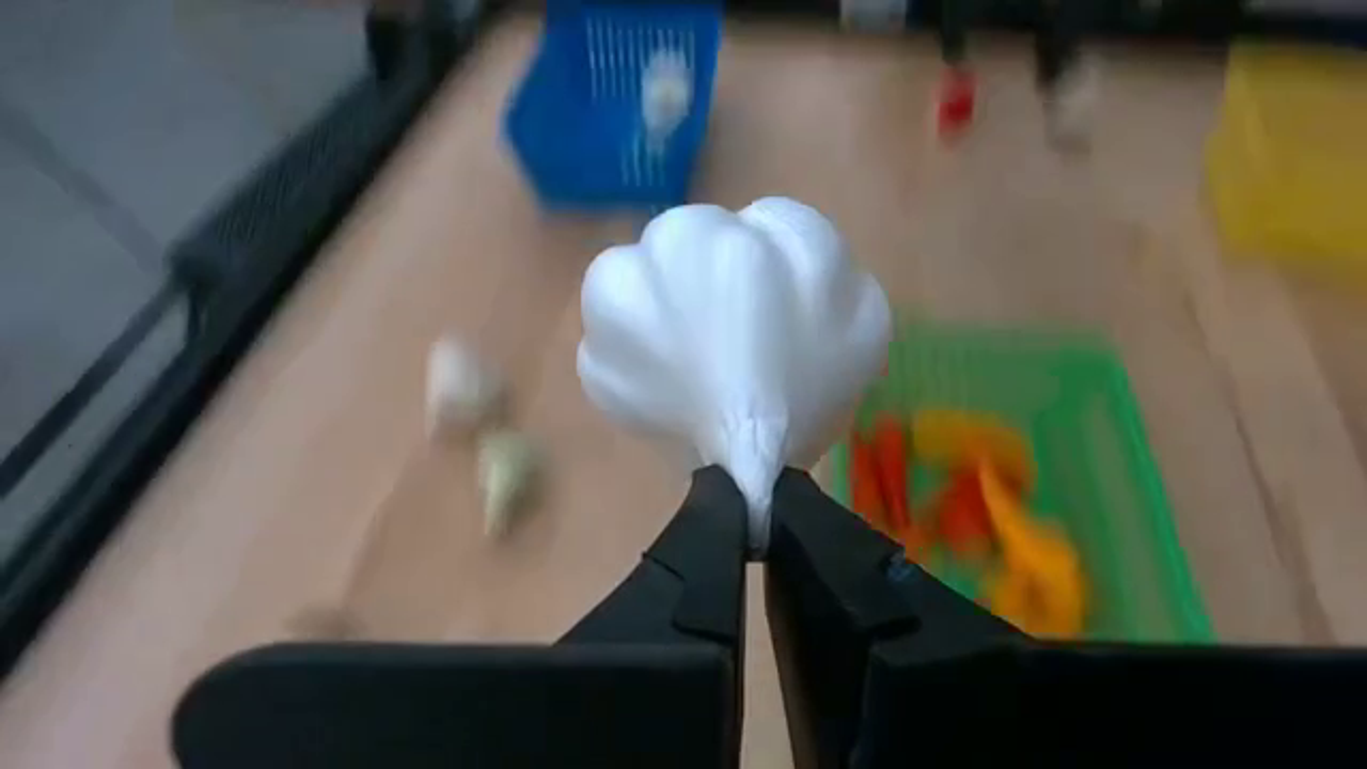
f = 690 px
To centre the garlic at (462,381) in view, should the wrist camera pan right or left?
a) right
b) left
Answer: b
Of the two sideways gaps around the garlic, is the gap to the left border the larger one?
a) yes
b) no
Answer: b
